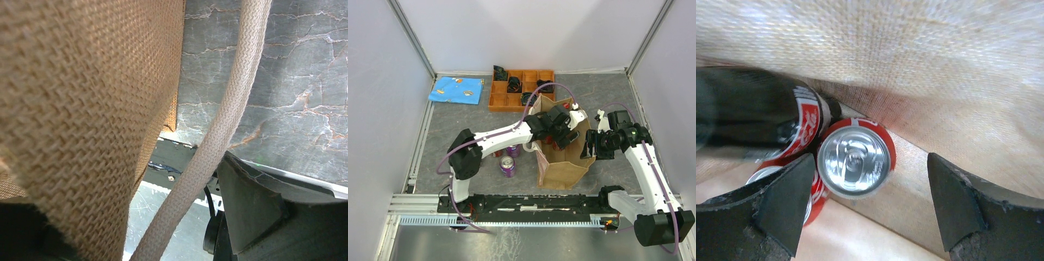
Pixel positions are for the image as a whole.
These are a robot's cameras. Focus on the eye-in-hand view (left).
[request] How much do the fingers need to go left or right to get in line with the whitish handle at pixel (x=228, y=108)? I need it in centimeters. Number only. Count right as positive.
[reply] 3.2
